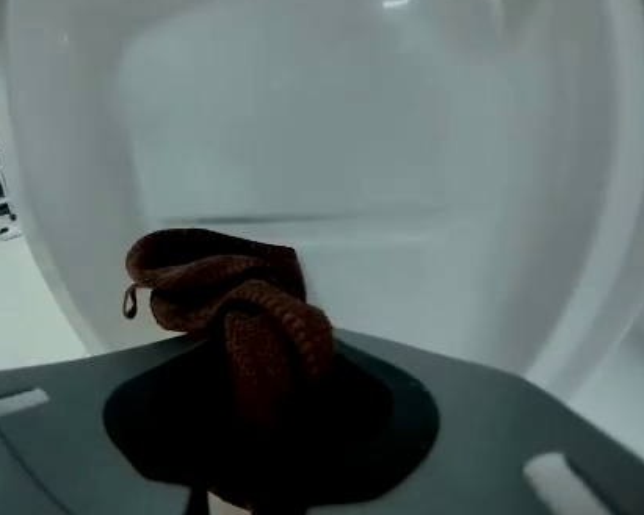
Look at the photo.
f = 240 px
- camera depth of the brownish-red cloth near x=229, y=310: 3.6 in
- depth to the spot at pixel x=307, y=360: 3.0 in
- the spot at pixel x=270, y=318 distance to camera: 3.4 in
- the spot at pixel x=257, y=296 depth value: 3.5 in
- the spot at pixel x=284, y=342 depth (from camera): 3.2 in
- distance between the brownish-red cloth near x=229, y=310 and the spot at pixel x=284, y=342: 1.1 in
